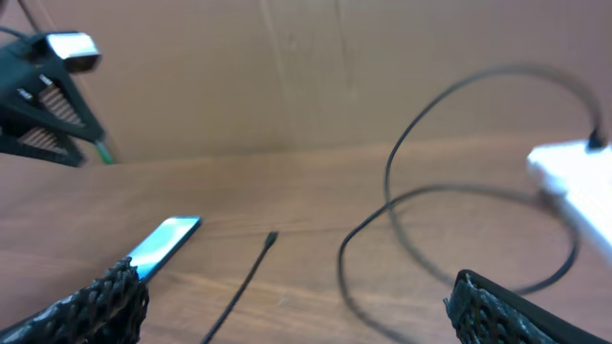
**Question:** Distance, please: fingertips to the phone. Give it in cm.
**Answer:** 42.4cm

